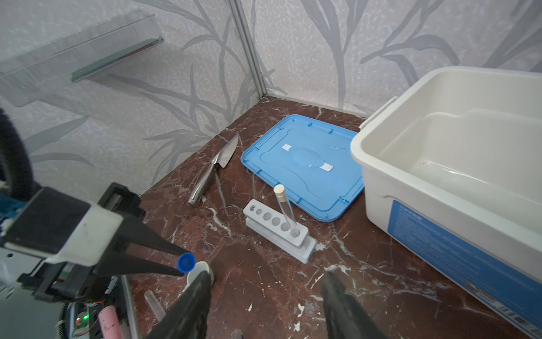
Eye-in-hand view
to bring the white tub at column 447, row 151 to the blue label at column 477, row 271, closer to camera or farther from camera?
a: closer
b: farther
a

which way should the gripper go, right or left, to line up with the blue label at column 477, row 271?
a: right
b: left
a

Down or up in the picture: which way must the white tub at column 447, row 151 go to end up at the blue label at column 477, row 271?
a: up
b: down
b

Which direction should the gripper move sideways to give the white tub at column 447, row 151 a wide berth?
a: right
b: left
b

